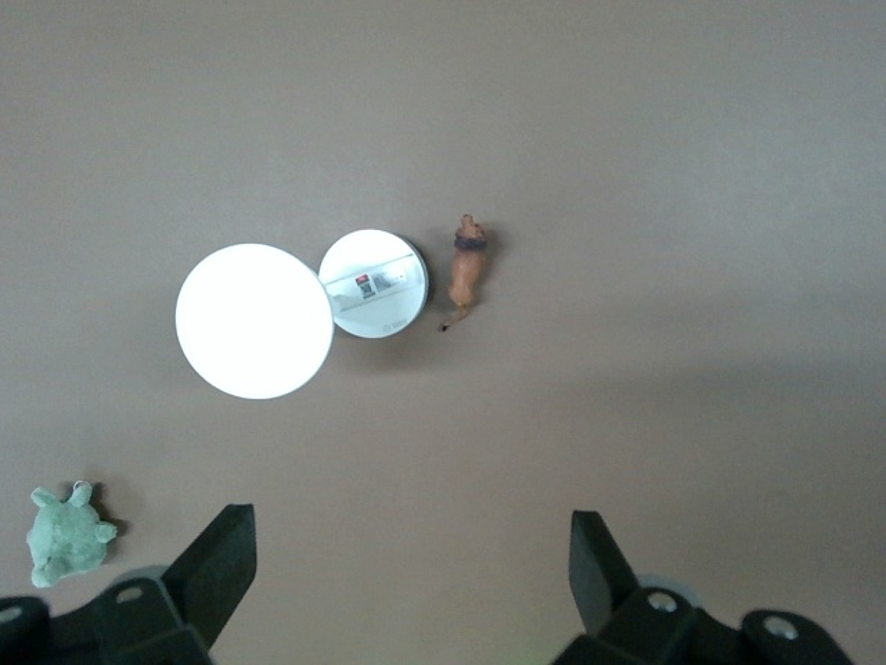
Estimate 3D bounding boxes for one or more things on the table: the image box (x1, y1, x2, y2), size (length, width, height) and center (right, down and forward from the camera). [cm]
1. brown lion figurine: [439, 215, 487, 332], [12.4, 3.2, 7.4], [2.2, -5.7, 57.0] cm

